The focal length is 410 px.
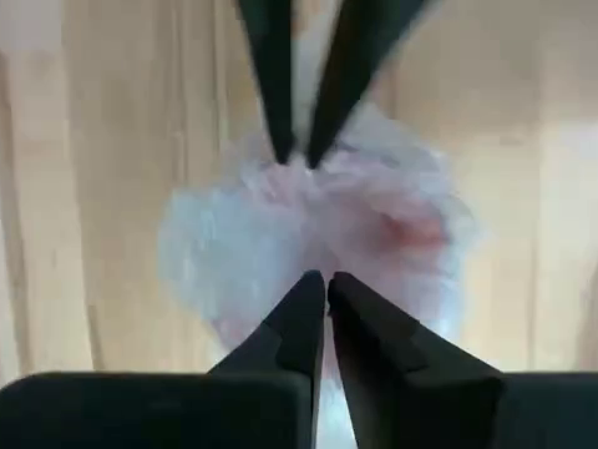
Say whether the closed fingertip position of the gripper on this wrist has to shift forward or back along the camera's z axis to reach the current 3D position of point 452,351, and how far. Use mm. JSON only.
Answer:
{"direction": "back", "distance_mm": 45}

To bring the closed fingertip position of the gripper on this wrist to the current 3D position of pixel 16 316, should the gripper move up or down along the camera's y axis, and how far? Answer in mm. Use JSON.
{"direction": "down", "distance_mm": 35}

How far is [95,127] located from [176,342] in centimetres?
13.1

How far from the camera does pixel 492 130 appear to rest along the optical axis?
233mm

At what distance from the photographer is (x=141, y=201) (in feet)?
0.75

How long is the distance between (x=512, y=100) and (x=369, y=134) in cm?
8.5

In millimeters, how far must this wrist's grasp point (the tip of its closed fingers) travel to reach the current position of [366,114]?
146

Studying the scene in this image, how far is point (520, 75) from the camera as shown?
0.750ft

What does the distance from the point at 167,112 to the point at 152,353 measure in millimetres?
141

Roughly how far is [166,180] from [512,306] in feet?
0.73

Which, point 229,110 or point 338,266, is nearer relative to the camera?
point 338,266

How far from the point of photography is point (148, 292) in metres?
0.24

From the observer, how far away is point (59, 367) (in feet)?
0.79

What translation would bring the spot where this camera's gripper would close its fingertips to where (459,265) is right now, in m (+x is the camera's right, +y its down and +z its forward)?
(0.086, 0.006, 0.134)

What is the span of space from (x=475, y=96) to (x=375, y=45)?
165mm

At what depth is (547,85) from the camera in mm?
230

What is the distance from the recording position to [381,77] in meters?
0.23

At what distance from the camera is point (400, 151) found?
0.23m

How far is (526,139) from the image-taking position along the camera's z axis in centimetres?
23.4

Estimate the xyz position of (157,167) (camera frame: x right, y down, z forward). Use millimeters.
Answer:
(-79, -32, 225)

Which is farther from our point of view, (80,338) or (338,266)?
(80,338)

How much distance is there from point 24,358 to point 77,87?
0.16 metres

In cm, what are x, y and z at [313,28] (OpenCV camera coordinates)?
(0.8, -10.6, 21.8)

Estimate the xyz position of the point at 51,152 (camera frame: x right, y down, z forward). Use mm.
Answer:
(-136, -39, 220)

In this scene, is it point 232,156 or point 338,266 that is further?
point 232,156
